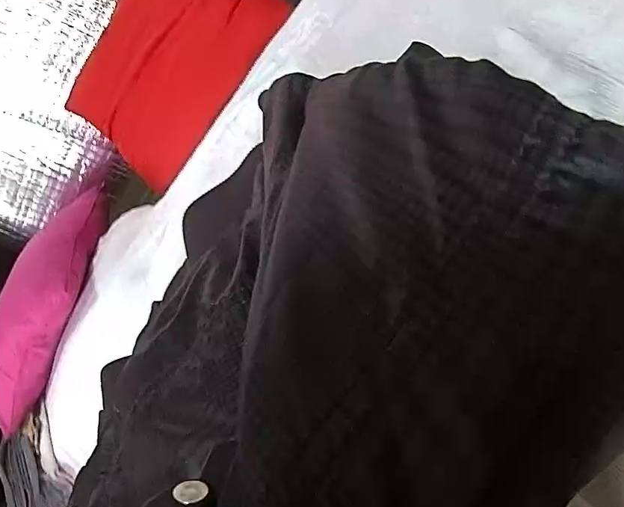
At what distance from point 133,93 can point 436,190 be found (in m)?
0.813

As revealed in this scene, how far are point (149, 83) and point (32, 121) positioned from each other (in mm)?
352

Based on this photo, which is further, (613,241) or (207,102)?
(207,102)

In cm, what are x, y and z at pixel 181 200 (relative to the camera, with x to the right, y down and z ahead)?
(-17.2, -7.0, 58.9)

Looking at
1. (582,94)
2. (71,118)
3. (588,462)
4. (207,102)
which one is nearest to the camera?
(588,462)

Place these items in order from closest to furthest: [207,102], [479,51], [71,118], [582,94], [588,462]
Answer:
[588,462]
[582,94]
[479,51]
[207,102]
[71,118]

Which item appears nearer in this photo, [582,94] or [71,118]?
[582,94]

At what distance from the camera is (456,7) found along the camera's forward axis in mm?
256

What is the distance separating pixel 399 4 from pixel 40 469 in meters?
0.913

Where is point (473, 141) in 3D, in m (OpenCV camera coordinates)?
(0.032, -0.023, 0.087)

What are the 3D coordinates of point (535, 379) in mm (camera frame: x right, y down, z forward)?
(36, 20, 65)

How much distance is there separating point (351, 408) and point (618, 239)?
54 millimetres

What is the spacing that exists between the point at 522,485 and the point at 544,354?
22 millimetres

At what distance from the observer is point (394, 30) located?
307 mm

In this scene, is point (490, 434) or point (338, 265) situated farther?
point (338, 265)

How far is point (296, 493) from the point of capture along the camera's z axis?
0.240 ft

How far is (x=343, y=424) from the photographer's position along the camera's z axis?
0.075m

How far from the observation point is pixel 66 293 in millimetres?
593

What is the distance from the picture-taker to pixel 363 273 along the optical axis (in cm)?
8.5

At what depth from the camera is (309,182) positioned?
11.0cm

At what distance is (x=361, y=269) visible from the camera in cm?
8.6

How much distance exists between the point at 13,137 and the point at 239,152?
2.456 feet

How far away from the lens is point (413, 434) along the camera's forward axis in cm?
6.9
